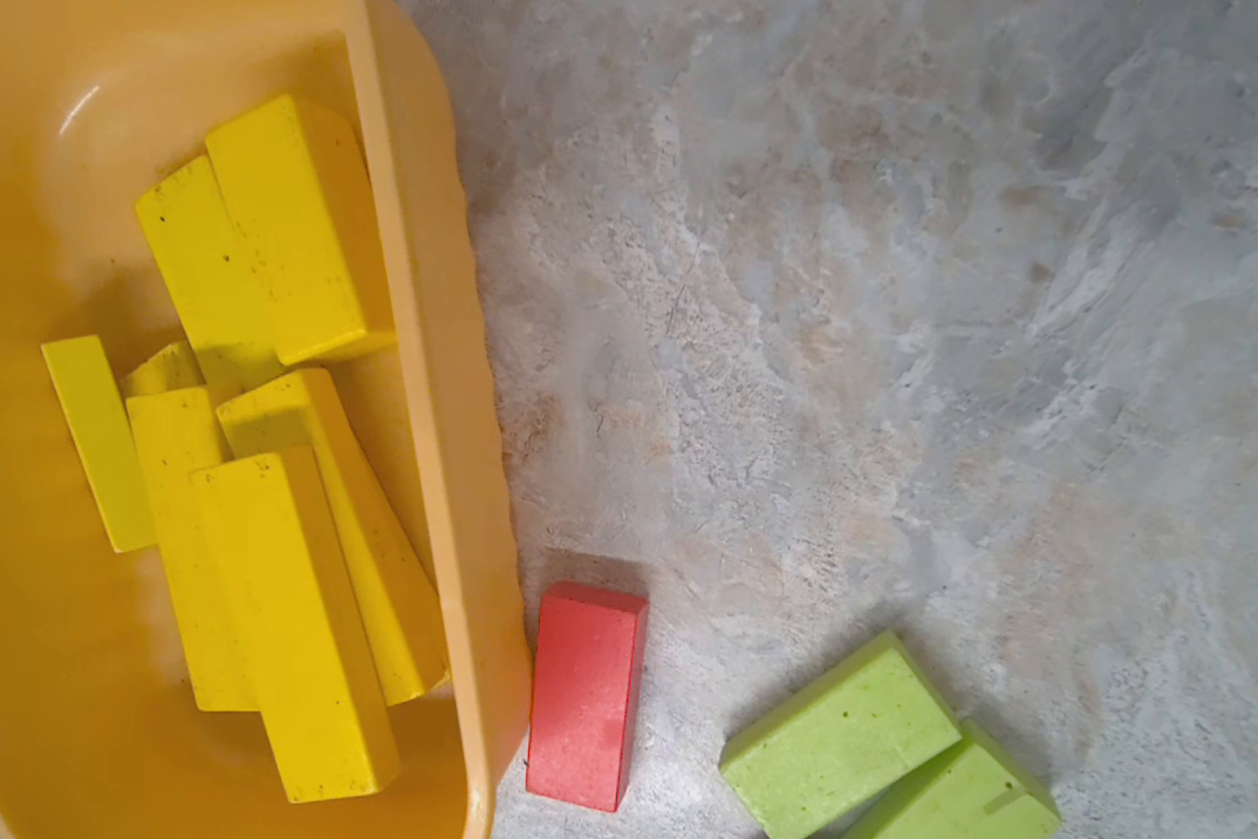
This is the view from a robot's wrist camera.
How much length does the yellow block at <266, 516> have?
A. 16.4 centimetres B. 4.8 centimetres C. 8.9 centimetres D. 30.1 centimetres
C.
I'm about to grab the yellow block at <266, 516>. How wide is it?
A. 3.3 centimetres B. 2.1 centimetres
A.
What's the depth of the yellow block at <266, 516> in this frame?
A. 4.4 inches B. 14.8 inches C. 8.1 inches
C.
